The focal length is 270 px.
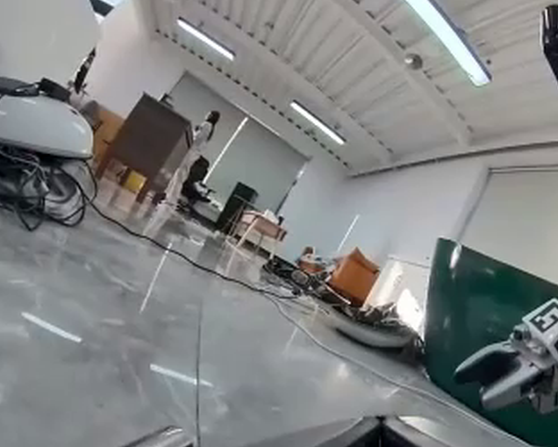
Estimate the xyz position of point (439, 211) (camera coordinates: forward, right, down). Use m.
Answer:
(3.281, 2.117, -0.242)

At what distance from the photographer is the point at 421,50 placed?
106.47 inches

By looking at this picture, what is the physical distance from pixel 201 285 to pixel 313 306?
2.721 feet

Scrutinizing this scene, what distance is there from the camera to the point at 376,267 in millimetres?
3470

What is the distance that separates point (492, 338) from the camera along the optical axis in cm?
69.7

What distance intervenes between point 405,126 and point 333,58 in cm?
151.9

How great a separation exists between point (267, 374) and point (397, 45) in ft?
11.86

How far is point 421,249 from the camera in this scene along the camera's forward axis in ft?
10.53

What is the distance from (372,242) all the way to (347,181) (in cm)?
213.1

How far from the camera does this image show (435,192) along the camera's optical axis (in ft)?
11.75

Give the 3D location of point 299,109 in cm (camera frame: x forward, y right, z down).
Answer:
(481.8, 27.9, -197.8)

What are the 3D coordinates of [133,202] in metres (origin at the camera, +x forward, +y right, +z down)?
(1.983, -1.023, -0.169)

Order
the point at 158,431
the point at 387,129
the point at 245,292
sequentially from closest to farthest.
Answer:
the point at 158,431, the point at 245,292, the point at 387,129

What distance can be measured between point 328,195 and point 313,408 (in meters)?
5.78

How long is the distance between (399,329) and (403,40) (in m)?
3.23

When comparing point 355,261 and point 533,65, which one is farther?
point 355,261

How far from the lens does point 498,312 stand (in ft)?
2.36

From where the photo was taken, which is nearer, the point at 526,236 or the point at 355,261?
the point at 526,236

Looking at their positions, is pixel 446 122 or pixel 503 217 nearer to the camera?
pixel 503 217

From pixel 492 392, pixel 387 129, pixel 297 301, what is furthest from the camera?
pixel 387 129

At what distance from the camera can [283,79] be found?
4.90 m

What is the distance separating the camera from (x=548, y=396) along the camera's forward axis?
0.20 metres

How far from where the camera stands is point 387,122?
171.05 inches
